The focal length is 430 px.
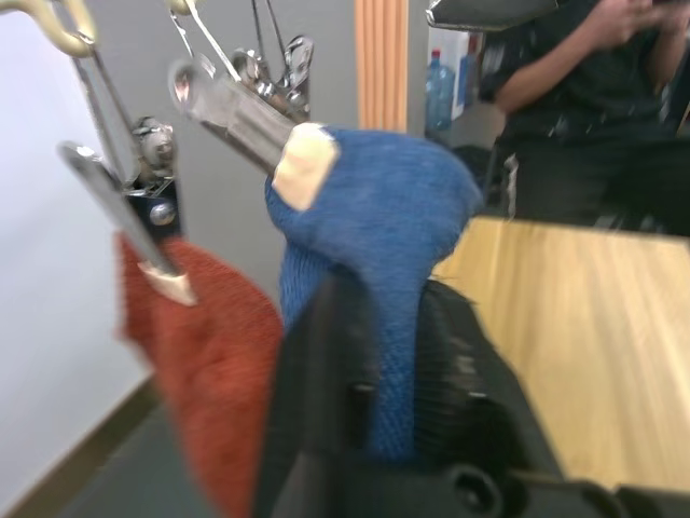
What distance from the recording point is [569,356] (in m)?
0.32

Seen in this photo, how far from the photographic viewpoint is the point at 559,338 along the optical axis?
1.113 ft

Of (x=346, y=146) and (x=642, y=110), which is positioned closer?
(x=346, y=146)

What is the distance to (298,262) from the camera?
3.75 inches

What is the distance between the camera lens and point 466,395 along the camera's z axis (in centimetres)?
6.4

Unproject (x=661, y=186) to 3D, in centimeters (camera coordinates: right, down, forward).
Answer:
(70.3, -15.7, 93.5)

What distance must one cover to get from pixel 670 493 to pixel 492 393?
0.076 ft

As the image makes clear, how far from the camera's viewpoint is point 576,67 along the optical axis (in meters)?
0.89

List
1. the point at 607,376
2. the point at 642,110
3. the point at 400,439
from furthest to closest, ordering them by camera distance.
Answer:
the point at 642,110 > the point at 607,376 > the point at 400,439

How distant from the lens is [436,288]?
0.267 feet

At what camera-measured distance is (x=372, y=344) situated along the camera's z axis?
2.67 inches

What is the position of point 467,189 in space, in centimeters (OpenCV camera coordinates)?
(2.6, -1.4, 9.0)

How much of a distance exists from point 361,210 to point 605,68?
1.04 metres

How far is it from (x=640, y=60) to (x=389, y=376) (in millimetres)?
1101

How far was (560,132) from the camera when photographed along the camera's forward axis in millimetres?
942

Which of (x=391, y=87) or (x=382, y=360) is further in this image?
(x=391, y=87)

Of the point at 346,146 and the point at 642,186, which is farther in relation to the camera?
the point at 642,186

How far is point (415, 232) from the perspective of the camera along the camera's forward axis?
0.08 meters

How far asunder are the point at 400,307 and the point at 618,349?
0.31 m

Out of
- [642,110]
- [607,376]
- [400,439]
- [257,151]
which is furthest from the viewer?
[642,110]

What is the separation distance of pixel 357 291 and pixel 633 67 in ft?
3.54

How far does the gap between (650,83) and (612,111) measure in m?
0.09

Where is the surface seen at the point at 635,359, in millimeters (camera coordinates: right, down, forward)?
(209, 73, 303)
